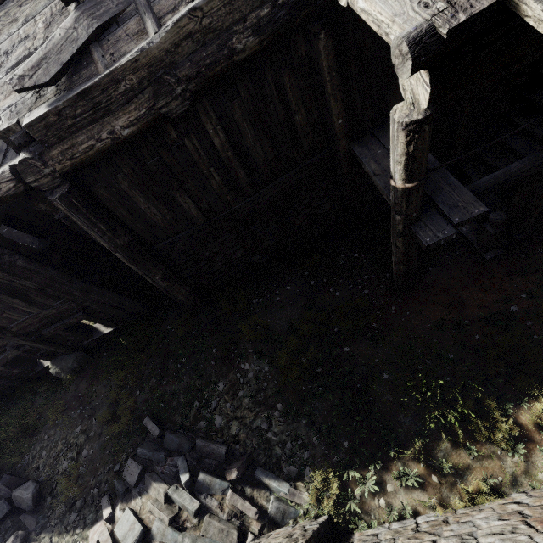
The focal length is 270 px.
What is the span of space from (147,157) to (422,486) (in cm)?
713

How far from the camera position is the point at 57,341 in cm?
788

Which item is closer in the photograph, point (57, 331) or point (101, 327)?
point (57, 331)

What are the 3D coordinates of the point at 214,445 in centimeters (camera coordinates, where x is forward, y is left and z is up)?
(552, 117, -355)

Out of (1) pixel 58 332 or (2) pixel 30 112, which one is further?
(1) pixel 58 332

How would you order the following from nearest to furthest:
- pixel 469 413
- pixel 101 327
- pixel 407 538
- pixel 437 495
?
pixel 407 538, pixel 437 495, pixel 469 413, pixel 101 327

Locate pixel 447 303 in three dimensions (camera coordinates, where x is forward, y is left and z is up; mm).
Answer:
(5656, -3668, -663)

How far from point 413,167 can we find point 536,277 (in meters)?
4.11

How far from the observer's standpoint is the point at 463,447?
14.7ft

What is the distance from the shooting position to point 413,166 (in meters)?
3.40

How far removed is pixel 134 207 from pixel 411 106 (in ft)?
15.9

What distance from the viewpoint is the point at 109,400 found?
23.2ft

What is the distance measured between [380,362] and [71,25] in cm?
733

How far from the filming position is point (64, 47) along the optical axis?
147 inches

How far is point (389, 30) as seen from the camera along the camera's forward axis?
98.0 inches

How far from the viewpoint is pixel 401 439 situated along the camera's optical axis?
190 inches

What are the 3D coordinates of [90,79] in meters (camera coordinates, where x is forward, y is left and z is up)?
(3.85, 2.57, 2.72)

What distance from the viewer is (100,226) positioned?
5113 millimetres

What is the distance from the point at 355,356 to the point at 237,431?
2.92 metres

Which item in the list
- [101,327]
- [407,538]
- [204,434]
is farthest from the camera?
[101,327]

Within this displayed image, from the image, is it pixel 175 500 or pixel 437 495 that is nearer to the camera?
pixel 437 495

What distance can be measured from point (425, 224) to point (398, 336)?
8.36 feet

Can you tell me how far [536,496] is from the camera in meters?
3.65
